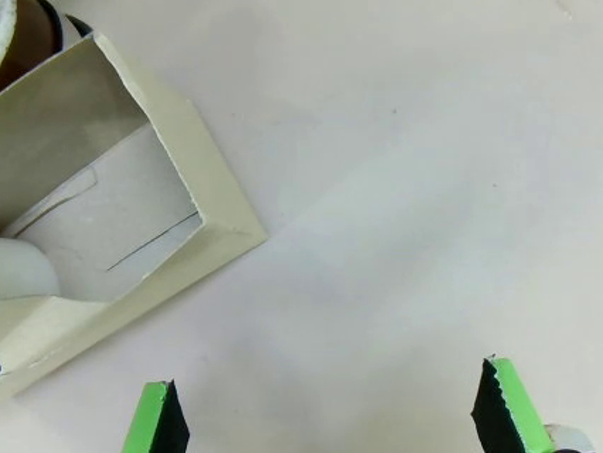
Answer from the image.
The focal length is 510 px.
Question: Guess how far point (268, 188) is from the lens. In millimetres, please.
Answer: Around 248 mm.

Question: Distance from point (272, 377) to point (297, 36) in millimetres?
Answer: Around 172 mm.

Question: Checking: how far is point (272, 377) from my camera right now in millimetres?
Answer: Around 238 mm.

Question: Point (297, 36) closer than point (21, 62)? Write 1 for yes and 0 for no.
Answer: 0

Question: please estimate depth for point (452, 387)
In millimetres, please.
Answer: Around 226 mm.

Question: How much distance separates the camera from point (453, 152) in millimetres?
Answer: Around 238 mm.

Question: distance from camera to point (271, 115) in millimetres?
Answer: Around 252 mm.

